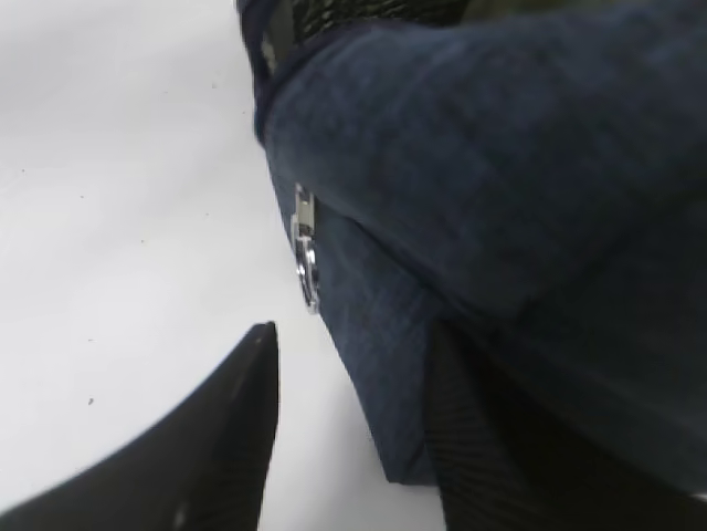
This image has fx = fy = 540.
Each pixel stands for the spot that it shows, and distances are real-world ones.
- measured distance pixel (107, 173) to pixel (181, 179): 4.1 centimetres
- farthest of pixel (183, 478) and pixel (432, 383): pixel (432, 383)
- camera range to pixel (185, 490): 6.2 centimetres
